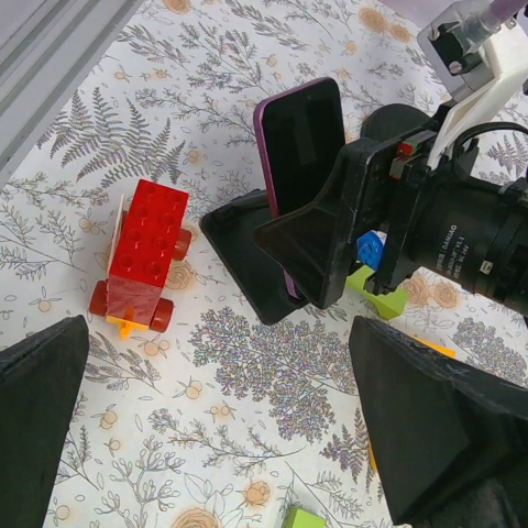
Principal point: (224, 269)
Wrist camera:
How far is the red toy-brick build from the closed-fingertip point along each camera axis (x forward, y left, z up)? Report x, y, z in cm, measured from the fingertips.
(12.5, 4.0, 3.7)
Could you estimate how far the phone is from the gripper's fingertips in each direction? Please give signed x, y, z in cm, where the axes are x forward, y left, z up.
(15.2, -4.9, 11.6)
